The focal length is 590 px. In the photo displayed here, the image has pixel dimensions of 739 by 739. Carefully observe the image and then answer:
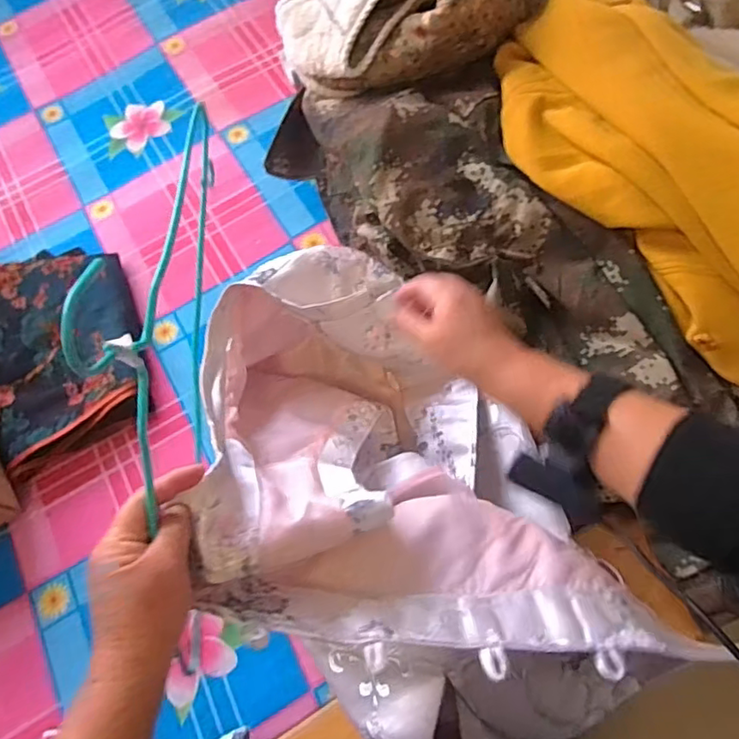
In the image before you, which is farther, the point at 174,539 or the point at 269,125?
the point at 269,125

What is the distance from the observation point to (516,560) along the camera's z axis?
1.599 ft

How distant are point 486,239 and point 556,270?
0.293ft

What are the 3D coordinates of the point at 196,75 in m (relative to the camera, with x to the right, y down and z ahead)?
(-0.284, -0.487, 0.968)

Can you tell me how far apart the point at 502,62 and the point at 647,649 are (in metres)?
0.65

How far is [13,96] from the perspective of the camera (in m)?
1.00

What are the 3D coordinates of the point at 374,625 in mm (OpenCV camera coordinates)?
(4, 181, 426)

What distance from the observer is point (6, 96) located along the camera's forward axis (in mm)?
1003

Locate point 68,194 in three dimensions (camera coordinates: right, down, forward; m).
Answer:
(-0.467, -0.275, 0.920)

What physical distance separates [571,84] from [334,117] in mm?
281

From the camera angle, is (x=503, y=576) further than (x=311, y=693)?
No

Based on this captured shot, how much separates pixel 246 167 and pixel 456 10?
378 millimetres

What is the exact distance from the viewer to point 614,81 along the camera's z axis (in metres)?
0.62

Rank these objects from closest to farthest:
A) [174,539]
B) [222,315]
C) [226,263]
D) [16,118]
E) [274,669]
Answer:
[174,539]
[222,315]
[274,669]
[226,263]
[16,118]

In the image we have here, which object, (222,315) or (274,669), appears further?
(274,669)

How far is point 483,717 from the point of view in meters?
0.51

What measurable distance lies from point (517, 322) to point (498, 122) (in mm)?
243

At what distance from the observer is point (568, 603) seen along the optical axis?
1.484ft

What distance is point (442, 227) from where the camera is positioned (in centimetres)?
67.1

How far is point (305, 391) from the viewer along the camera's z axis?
62.2 cm

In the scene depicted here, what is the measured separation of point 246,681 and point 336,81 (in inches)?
27.50

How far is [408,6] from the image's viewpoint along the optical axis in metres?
0.68

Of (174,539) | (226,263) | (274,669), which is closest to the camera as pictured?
(174,539)
